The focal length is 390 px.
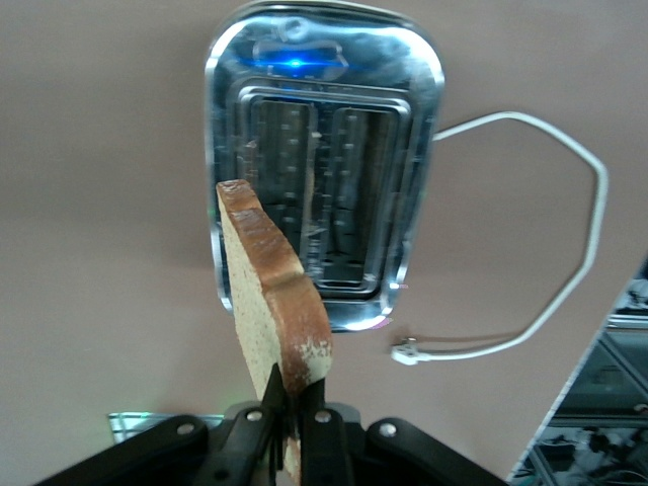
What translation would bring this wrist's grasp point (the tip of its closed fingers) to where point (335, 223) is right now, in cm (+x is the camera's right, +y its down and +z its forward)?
(1.8, -7.6, 13.0)

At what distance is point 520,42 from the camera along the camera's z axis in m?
0.395

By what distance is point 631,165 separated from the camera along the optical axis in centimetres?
46.8

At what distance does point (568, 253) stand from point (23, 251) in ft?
2.311

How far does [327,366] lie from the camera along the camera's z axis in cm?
13.9

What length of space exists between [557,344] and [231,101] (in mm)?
614

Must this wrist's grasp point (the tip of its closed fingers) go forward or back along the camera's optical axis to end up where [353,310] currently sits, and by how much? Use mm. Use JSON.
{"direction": "forward", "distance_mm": 162}

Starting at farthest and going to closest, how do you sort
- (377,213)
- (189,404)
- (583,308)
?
(189,404) > (583,308) > (377,213)

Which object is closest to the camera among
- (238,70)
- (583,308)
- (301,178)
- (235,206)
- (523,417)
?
(235,206)

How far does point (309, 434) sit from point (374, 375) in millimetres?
545

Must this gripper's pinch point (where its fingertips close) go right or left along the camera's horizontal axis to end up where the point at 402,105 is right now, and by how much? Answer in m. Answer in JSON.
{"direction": "right", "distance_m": 0.059}

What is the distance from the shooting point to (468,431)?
71.5 cm

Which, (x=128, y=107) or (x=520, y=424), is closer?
(x=128, y=107)

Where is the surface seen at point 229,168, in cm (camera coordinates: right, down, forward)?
(-6.6, -5.2, 26.5)

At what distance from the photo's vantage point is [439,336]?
59.0 centimetres

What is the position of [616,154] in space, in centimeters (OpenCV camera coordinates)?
(34.4, -10.7, 46.1)

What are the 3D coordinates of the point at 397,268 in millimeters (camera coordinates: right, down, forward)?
(56, 19, 311)

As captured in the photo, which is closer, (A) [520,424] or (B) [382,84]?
(B) [382,84]

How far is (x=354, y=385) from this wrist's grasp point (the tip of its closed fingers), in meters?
0.502

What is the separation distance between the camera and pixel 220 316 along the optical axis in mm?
548

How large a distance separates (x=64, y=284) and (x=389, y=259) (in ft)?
1.450

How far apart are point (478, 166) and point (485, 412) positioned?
46.4 centimetres

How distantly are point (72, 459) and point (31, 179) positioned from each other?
534 mm

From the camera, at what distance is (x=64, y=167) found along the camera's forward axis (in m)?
0.432

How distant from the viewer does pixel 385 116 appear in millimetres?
259

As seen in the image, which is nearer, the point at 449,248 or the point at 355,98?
the point at 355,98

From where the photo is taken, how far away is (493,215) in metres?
0.491
